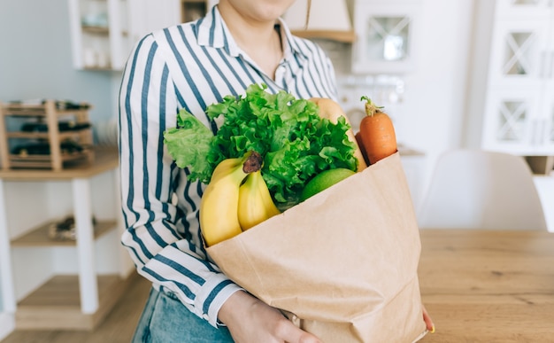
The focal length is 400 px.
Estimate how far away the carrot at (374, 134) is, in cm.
56.3
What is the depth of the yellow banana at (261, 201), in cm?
47.1
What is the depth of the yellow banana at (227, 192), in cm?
45.9
